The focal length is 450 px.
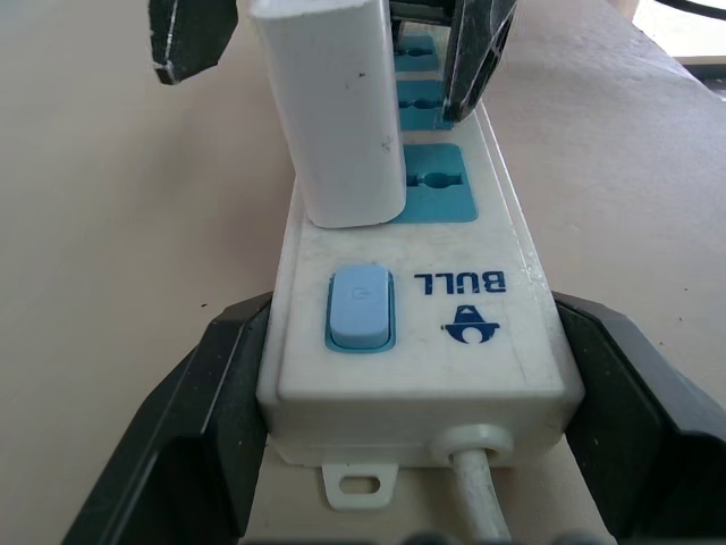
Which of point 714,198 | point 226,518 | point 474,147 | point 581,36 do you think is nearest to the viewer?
point 226,518

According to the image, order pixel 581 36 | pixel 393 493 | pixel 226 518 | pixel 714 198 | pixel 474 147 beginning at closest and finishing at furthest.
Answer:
1. pixel 226 518
2. pixel 393 493
3. pixel 474 147
4. pixel 714 198
5. pixel 581 36

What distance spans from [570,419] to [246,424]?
57 mm

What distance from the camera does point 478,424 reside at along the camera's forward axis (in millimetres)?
81

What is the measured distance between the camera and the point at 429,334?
8.6cm

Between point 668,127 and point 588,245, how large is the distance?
101 mm

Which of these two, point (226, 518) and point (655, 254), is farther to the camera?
point (655, 254)

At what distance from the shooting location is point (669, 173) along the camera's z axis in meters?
0.182

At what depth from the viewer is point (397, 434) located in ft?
0.282

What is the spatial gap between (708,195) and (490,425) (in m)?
0.155

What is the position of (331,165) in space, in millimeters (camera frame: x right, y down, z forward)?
(-7, -23, 94)

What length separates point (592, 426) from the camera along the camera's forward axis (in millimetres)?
74

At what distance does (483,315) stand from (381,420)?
1.12 inches

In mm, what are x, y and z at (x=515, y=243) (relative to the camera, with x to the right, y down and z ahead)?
(34, -7, 101)

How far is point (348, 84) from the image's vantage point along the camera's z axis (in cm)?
8.2

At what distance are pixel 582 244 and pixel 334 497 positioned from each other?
4.59 inches

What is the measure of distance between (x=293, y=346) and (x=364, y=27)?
0.057m

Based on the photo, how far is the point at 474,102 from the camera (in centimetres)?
10.0

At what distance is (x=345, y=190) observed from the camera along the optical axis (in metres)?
0.099

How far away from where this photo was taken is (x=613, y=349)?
2.78 inches

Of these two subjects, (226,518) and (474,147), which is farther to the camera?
(474,147)

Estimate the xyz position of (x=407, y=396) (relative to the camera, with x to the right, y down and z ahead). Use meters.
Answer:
(0.008, 0.021, 0.077)
